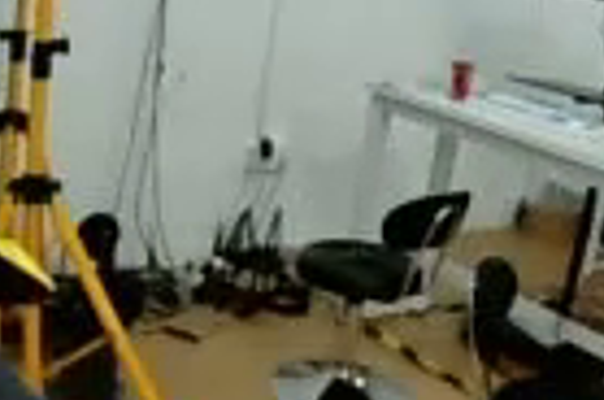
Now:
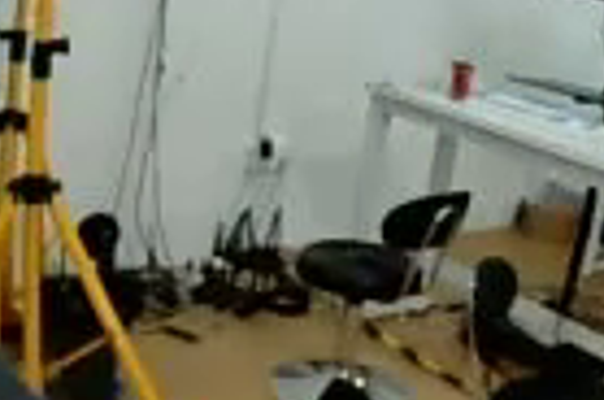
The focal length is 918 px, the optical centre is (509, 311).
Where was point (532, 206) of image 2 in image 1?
[532, 206]
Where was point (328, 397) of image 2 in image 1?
[328, 397]
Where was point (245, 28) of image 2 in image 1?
[245, 28]
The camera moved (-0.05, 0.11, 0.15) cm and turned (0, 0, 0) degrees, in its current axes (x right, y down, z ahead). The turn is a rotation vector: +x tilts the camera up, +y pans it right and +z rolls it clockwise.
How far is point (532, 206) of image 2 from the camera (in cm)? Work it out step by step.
Same point in image 1: (532, 206)
Lens distortion: small
With the camera's turn undone = (532, 206) rotated by (0, 0, 0) degrees = (532, 206)
Disparity in x = 532 − 532 = 0 px, too small to triangulate
Depth ≈ 426.3 cm
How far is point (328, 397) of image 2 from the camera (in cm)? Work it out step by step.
Same point in image 1: (328, 397)
Lens distortion: small
With the camera's turn undone = (328, 397) rotated by (0, 0, 0) degrees = (328, 397)
Disparity in x = 328 − 328 = 0 px, too small to triangulate
Depth ≈ 226.3 cm
